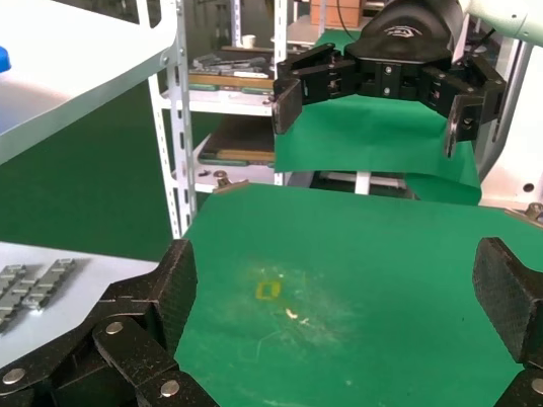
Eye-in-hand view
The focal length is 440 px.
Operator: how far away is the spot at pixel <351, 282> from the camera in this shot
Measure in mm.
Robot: 585 mm
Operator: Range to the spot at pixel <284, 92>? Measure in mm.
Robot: 281 mm
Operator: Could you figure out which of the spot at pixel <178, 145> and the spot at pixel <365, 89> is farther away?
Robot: the spot at pixel <178, 145>
